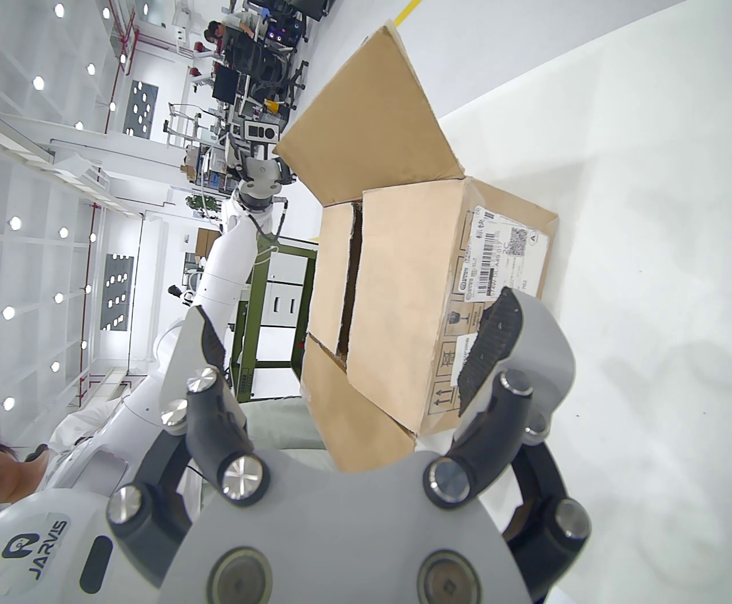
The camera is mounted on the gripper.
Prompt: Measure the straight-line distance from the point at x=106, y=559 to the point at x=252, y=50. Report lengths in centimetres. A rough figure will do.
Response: About 494 centimetres apart.

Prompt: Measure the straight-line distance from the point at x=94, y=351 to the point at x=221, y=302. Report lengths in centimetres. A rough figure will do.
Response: About 766 centimetres apart.

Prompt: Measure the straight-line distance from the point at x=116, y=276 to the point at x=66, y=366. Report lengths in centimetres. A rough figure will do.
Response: About 211 centimetres apart.

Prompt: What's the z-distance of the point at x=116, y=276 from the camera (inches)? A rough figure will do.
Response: About 226 inches.

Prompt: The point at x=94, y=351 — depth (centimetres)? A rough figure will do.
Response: The point at x=94, y=351 sits about 572 centimetres away.

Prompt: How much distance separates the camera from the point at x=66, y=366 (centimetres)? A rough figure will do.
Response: 531 centimetres.

